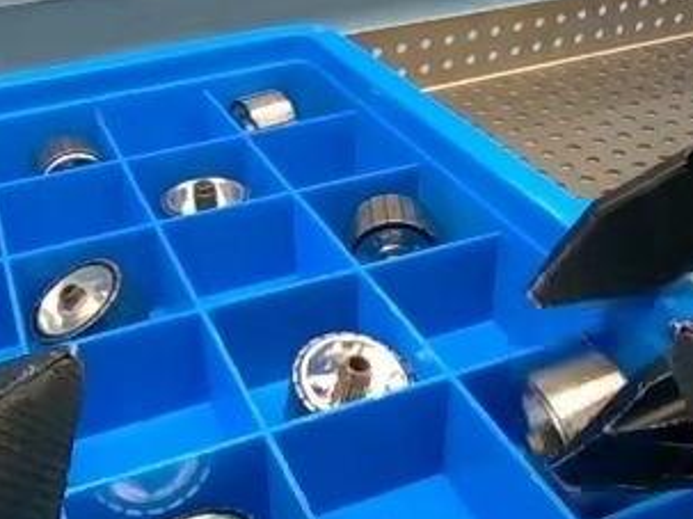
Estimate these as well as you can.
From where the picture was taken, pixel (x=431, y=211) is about 325 mm away.
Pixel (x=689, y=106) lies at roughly 472 mm from the camera.
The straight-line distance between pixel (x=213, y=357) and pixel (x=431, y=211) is 108 mm.
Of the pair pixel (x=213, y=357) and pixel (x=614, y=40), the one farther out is pixel (x=614, y=40).
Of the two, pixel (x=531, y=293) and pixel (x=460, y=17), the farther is pixel (x=460, y=17).
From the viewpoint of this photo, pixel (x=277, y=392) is 274 mm away.
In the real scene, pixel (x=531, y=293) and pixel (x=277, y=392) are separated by 82 mm, point to point.
